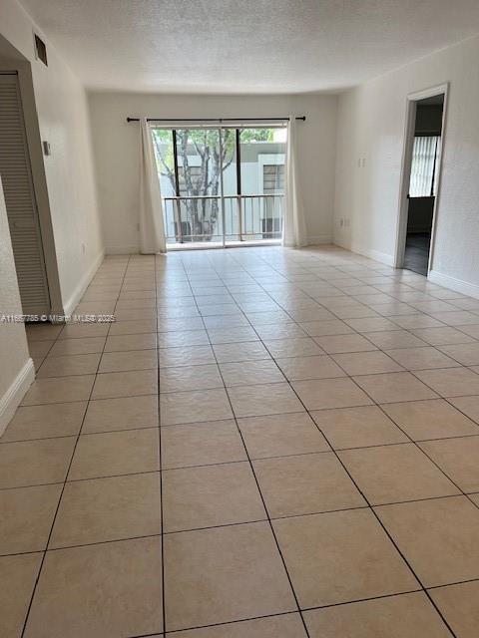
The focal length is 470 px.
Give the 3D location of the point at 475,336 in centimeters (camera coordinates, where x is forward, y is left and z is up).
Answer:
(345, -172, -13)

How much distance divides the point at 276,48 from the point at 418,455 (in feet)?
12.9

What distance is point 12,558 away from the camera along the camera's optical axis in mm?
1521

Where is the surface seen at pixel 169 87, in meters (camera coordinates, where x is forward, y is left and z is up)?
(6.23, 0.93, 3.06)

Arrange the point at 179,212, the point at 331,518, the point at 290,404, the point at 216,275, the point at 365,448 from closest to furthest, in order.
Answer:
the point at 331,518 → the point at 365,448 → the point at 290,404 → the point at 216,275 → the point at 179,212

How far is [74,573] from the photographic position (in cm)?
146

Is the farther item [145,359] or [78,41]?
[78,41]

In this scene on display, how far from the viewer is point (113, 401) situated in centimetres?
258

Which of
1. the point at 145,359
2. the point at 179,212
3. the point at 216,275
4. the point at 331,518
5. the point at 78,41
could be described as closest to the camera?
the point at 331,518

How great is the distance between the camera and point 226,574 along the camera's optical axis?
1.45 metres

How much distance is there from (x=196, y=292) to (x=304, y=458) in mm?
3108

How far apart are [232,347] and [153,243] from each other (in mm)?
4427

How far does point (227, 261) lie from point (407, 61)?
10.5 ft

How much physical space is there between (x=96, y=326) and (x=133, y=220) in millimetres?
3820

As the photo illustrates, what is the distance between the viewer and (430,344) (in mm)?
3314

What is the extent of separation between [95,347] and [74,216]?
6.79ft

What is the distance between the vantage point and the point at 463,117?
438 centimetres

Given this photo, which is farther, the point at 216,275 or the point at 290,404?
the point at 216,275

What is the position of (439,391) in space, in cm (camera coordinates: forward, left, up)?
(261, -111, -40)

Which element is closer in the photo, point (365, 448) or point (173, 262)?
point (365, 448)

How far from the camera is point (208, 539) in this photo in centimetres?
159

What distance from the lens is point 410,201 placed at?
8.34 meters

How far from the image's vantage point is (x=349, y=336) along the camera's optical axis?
11.5ft
